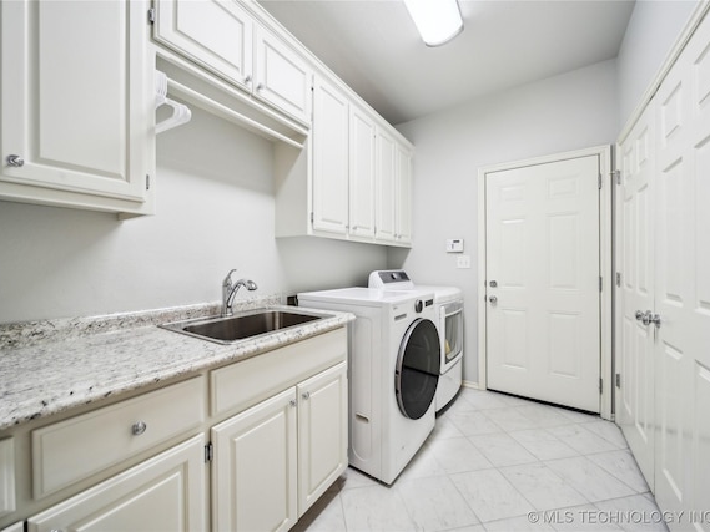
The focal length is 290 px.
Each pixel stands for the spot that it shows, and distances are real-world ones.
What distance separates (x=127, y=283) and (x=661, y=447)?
8.06 feet

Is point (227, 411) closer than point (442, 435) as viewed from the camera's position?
Yes

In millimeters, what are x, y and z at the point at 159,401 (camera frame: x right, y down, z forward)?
(-525, 365, 792)

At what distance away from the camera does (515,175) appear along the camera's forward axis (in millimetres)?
2546

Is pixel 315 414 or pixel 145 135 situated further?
pixel 315 414

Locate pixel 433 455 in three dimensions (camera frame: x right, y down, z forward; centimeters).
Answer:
(49, 117, 182)

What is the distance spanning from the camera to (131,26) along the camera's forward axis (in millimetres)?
1001

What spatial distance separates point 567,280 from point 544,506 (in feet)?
5.26

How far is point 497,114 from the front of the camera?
2661mm

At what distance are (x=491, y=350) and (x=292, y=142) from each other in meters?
2.39

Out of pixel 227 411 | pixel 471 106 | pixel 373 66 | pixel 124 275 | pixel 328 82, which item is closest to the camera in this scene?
pixel 227 411

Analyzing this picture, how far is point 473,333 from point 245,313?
2091 mm

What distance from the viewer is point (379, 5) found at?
68.1 inches

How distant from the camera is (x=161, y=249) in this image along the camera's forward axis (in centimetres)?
137

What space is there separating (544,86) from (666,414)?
8.14ft

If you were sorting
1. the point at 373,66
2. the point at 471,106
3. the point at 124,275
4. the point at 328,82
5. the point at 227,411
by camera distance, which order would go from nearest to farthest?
the point at 227,411
the point at 124,275
the point at 328,82
the point at 373,66
the point at 471,106

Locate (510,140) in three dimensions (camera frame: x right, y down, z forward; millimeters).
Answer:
(1378, -1111, 2600)

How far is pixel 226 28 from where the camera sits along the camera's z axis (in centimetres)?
127

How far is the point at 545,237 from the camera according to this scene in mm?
2434

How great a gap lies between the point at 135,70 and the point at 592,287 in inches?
118

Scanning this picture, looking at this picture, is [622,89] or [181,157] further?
[622,89]

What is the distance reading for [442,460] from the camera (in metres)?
1.77

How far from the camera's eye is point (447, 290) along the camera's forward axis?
2432 mm
